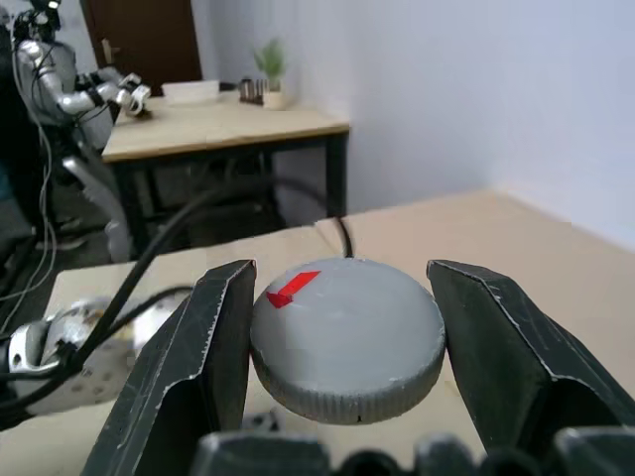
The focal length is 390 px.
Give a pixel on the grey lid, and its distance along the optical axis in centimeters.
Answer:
(345,337), 8.6 centimeters

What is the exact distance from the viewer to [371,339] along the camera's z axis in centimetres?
8.6

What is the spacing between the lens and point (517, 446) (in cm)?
6.5

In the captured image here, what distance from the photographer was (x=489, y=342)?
7.3 centimetres

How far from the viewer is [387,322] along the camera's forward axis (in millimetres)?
90

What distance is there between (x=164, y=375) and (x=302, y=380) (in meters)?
0.028

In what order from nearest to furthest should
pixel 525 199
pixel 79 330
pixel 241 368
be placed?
pixel 241 368 → pixel 79 330 → pixel 525 199

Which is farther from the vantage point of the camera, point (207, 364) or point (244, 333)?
point (244, 333)

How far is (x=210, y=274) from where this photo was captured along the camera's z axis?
8.5 centimetres

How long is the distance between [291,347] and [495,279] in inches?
1.76

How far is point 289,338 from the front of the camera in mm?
87

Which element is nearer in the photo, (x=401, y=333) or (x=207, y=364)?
(x=207, y=364)

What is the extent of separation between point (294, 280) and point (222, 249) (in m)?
0.531

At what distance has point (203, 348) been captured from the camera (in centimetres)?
6.3

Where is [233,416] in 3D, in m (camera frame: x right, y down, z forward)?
(-0.015, 0.033, 0.072)

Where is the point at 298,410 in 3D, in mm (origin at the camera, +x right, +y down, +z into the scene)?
(-3, 35, 80)

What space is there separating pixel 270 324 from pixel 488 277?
0.049 metres

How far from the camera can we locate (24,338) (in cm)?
25.1
